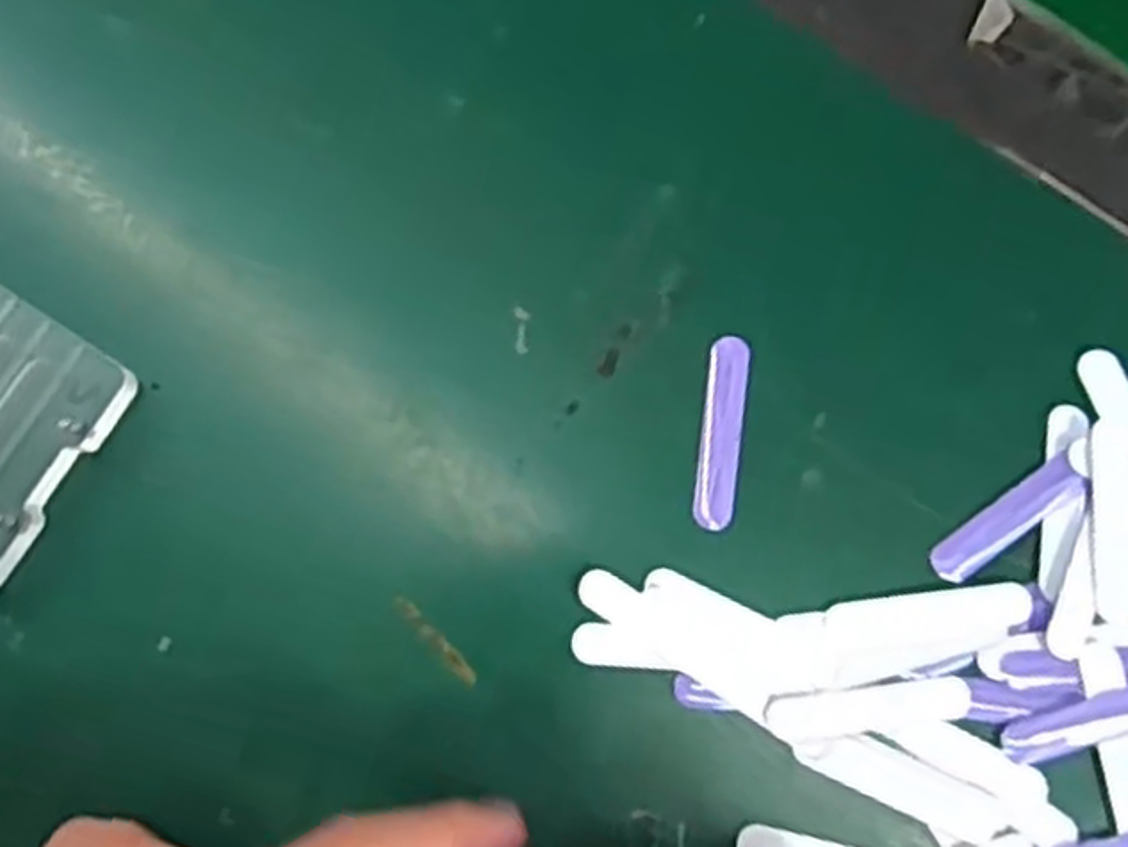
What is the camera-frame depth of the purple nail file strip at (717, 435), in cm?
30.8
